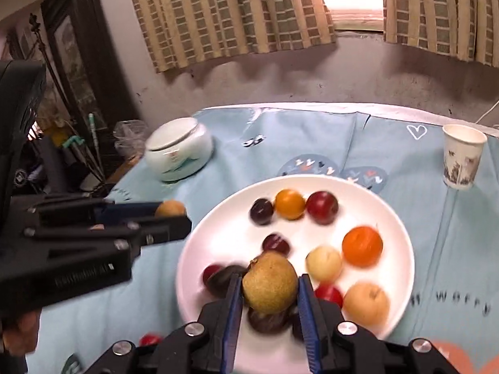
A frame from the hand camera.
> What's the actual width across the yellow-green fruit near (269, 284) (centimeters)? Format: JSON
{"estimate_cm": 2.5}
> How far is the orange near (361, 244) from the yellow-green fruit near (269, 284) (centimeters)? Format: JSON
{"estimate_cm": 15.4}
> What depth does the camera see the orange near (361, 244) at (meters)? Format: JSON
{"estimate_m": 0.233}
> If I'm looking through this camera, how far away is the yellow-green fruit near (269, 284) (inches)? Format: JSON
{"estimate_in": 4.3}
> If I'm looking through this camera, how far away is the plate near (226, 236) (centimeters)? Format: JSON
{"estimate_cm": 31.5}
